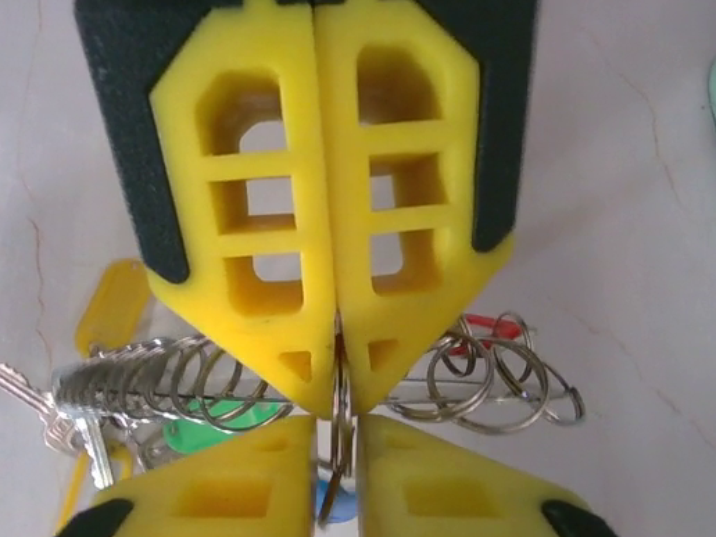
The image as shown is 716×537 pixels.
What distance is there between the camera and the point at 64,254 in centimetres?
23.2

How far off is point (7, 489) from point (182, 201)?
208 millimetres

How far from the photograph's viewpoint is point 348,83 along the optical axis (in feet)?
0.21

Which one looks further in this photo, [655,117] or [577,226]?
[655,117]

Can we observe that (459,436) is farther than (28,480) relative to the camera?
Yes

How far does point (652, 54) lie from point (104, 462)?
1.288 ft

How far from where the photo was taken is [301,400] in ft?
0.28

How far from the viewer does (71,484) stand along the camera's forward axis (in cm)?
21.8

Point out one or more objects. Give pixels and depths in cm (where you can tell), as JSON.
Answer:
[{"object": "green tag", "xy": [201, 440]}, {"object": "red tag", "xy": [498, 324]}, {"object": "yellow tag", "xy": [111, 310], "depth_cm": 23.2}]

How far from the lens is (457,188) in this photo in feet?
0.24

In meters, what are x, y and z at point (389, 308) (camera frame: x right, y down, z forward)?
(0.004, 0.006, 0.080)

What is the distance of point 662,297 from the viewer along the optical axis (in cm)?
32.5

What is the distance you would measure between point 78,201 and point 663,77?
36.0 cm

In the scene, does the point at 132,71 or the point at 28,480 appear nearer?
the point at 132,71

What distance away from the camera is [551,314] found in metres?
0.30

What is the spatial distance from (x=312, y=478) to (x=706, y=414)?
32.1cm

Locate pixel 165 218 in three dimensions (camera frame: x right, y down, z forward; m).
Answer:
(-0.025, -0.007, 0.070)

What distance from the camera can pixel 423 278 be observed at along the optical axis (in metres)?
0.08
